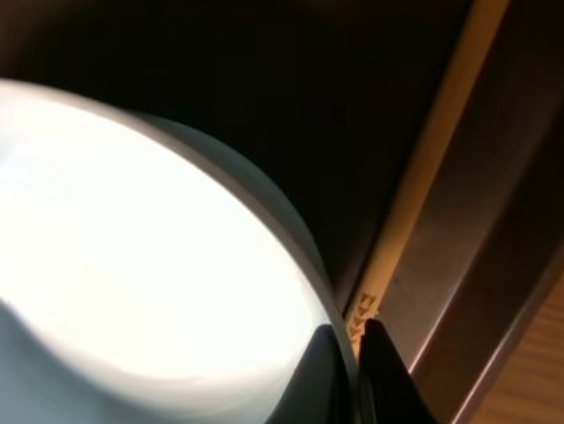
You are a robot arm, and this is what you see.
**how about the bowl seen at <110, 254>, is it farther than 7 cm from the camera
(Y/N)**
Y

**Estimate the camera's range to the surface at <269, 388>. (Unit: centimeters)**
approx. 13.5 cm

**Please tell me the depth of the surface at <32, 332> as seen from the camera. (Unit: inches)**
approx. 5.7 in

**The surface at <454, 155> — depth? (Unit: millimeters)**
approx. 113 mm

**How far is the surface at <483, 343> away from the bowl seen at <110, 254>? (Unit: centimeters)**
approx. 11.1 cm

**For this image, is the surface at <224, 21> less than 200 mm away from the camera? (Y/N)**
Y

